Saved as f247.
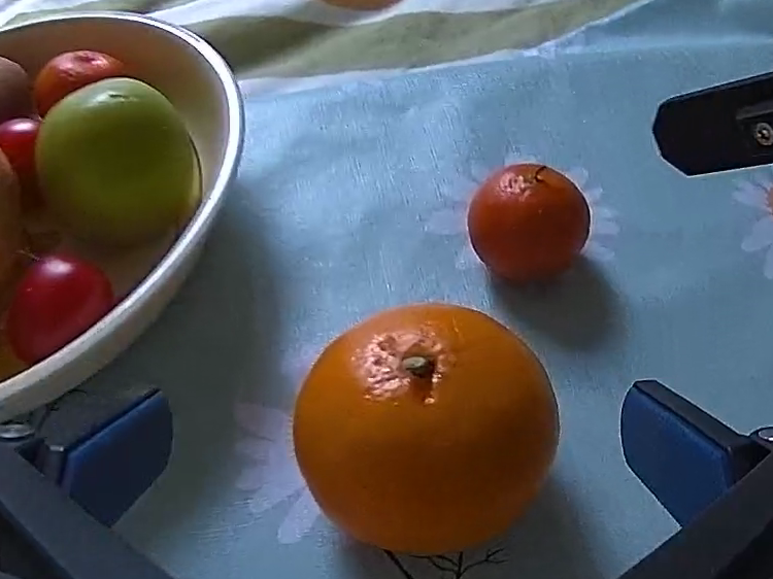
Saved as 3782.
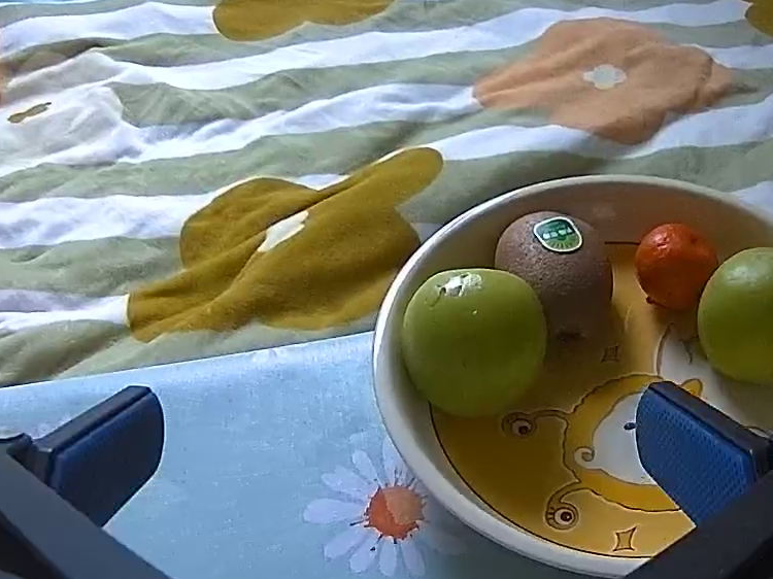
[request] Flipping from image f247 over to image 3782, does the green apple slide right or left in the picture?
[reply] right
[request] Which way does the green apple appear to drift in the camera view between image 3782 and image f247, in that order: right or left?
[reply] left
